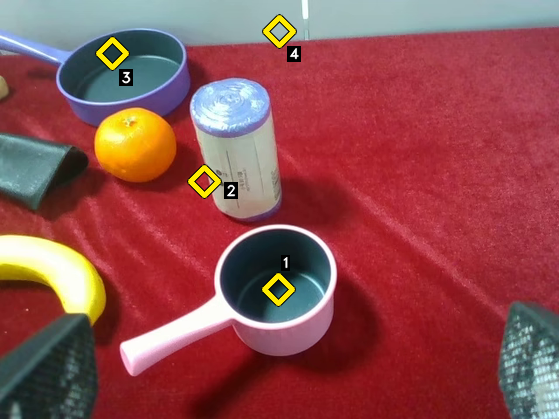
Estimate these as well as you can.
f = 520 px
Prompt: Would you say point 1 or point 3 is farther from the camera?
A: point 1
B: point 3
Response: B

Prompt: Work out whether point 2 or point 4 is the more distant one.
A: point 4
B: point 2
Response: A

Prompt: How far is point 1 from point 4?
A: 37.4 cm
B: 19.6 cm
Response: A

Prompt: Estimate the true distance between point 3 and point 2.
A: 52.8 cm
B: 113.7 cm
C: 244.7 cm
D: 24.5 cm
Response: D

